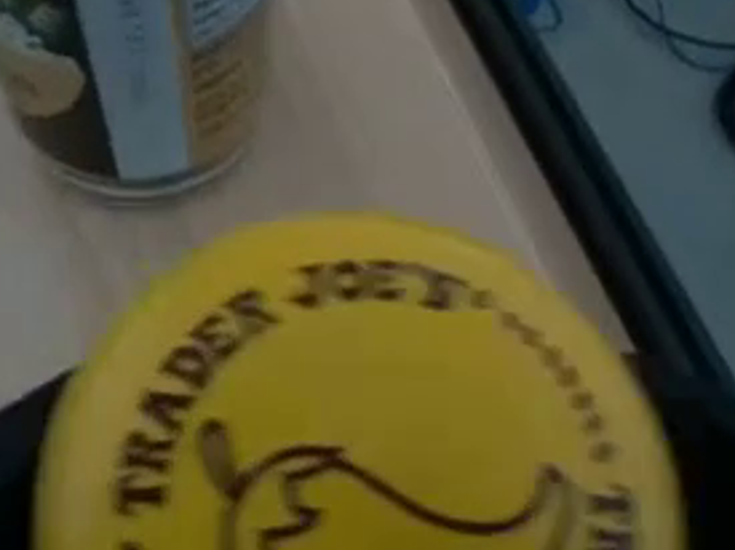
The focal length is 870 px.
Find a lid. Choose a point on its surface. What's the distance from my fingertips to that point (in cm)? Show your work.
Where the fingertips would meet: at (371, 389), depth ≈ 10.9 cm
Lid: at (359, 521), depth ≈ 6.5 cm
Ahead = object depth - fingertip depth = 6.5 - 10.9 = -4.4 cm
Right of the fingertips ≈ -0.5 cm
Down from the fingertips ≈ 0.3 cm
Total distance = sqrt(ahead^2 + right^2 + down^2) = sqrt((-4.4)^2 + (-0.5)^2 + 0.3^2) = 4.4 cm
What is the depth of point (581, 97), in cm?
134.9
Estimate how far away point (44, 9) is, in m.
0.13
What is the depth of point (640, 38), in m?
1.40
